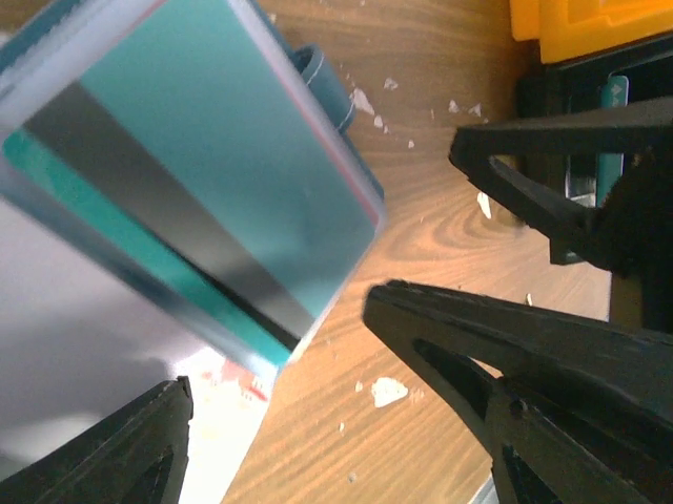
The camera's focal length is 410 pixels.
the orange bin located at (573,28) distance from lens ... 19 centimeters
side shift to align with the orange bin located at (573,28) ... right: 11 centimeters
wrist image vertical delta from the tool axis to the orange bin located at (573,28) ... up: 9 centimeters
